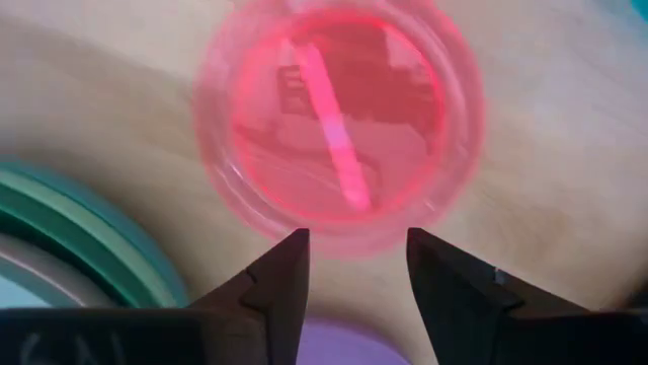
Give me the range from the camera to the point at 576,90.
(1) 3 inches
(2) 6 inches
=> (2)
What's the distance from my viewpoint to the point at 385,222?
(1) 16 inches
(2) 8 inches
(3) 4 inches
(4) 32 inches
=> (2)
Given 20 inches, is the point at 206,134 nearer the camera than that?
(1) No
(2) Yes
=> (2)
